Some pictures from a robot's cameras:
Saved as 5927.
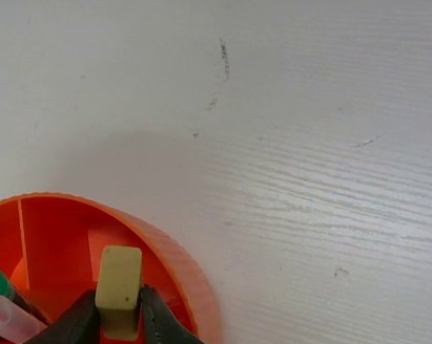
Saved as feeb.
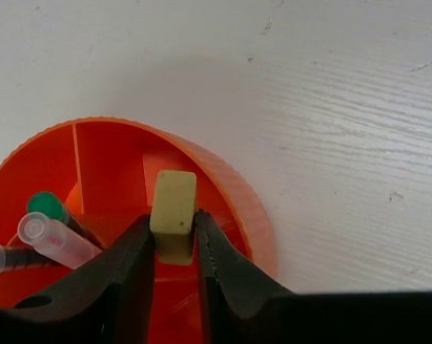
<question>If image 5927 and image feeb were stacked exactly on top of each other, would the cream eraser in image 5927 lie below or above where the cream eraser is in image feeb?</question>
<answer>below</answer>
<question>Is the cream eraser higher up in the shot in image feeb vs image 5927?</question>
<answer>yes</answer>
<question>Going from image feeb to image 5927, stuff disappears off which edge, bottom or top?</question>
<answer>bottom</answer>
